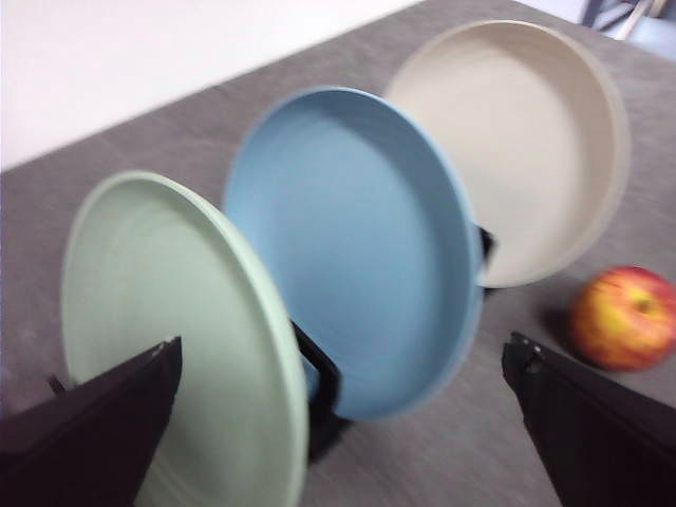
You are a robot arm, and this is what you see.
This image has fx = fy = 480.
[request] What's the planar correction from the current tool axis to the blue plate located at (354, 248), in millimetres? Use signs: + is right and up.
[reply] (6, -34)
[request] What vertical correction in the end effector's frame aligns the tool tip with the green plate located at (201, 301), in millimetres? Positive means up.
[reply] -38
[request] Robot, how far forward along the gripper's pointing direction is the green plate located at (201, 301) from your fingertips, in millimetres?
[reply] 109
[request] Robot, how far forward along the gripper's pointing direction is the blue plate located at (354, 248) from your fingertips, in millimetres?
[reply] 177
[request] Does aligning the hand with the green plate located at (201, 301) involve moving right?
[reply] no
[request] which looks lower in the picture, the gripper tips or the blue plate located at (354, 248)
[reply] the gripper tips
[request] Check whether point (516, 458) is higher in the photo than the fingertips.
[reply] no
